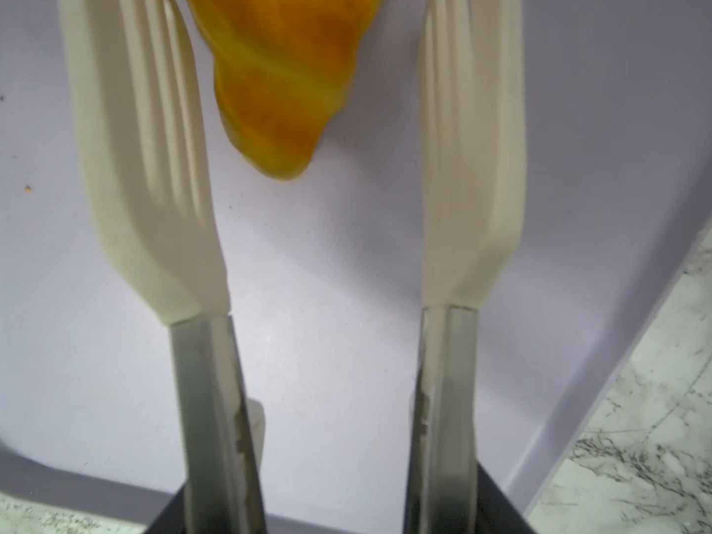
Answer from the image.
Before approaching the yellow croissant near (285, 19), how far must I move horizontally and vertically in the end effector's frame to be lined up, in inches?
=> Left 0.5 in / up 3.8 in
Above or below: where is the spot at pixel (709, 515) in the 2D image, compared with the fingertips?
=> Below
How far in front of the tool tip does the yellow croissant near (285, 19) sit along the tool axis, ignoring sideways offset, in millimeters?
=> 30 mm
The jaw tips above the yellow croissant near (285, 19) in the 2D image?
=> No
